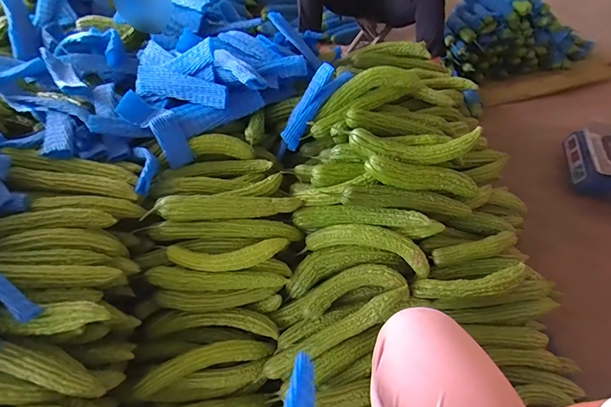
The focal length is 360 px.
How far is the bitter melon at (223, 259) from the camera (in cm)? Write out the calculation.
Opposite edges: (166, 254), (288, 244)
Physical size ≈ 24.0 cm
Apparent size = sqrt((288 - 166)^2 + (254 - 244)^2) = 122 px
Depth = focal length * physical size / apparent size = 360 * 24.0 / 122 = 70.8 cm
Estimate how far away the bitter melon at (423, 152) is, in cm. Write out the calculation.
Opposite edges: (348, 139), (479, 138)
Physical size ≈ 26.2 cm
Apparent size = sqrt((479 - 348)^2 + (139 - 138)^2) = 131 px
Depth = focal length * physical size / apparent size = 360 * 26.2 / 131 = 72.0 cm
